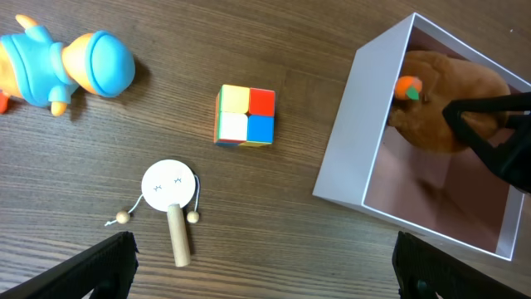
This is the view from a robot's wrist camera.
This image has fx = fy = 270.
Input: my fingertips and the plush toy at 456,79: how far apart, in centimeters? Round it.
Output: 24 centimeters
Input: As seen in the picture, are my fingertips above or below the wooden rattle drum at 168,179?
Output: below
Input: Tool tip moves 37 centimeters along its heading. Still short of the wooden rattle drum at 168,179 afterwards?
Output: nope
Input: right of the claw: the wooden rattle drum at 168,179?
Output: nope
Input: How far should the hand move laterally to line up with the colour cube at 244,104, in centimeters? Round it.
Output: 2 centimeters to the left
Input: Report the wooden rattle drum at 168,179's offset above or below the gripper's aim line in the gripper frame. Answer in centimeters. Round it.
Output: 7 centimeters down
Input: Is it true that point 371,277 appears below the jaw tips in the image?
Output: yep
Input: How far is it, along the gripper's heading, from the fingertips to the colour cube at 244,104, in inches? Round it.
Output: 7 inches
